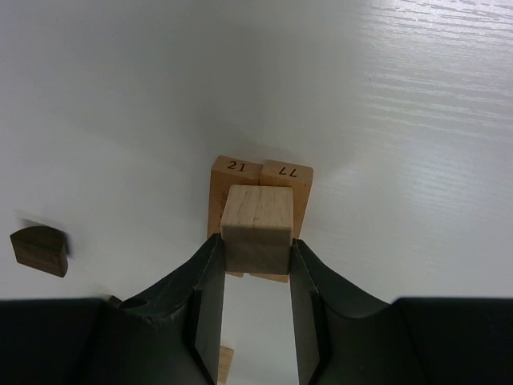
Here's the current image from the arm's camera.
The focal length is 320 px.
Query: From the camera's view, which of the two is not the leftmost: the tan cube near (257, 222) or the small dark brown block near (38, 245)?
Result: The tan cube
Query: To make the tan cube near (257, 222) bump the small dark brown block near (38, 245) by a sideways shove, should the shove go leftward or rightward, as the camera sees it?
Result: Leftward
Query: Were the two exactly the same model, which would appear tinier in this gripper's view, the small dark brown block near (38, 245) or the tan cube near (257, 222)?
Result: The small dark brown block
